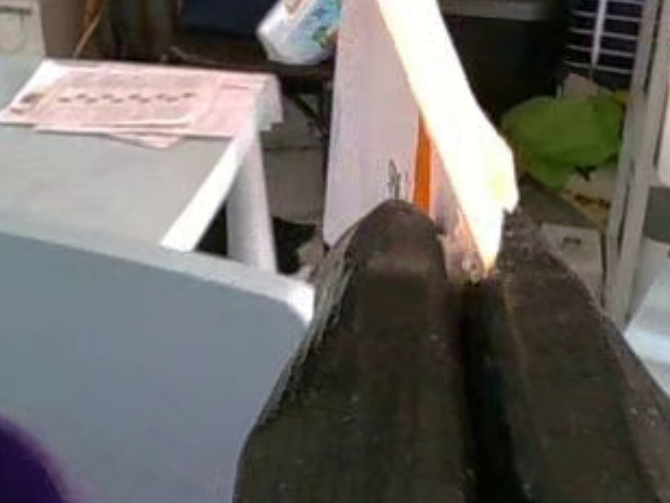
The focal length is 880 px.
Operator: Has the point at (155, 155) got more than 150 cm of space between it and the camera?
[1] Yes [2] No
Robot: 2
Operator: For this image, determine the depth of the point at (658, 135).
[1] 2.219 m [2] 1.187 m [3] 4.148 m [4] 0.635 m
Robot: 2
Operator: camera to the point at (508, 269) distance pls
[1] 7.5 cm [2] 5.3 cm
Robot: 1
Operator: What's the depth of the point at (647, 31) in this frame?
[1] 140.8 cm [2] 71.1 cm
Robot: 1
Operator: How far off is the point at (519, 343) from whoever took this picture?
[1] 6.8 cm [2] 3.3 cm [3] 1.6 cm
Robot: 1
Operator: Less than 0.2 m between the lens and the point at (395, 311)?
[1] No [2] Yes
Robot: 2
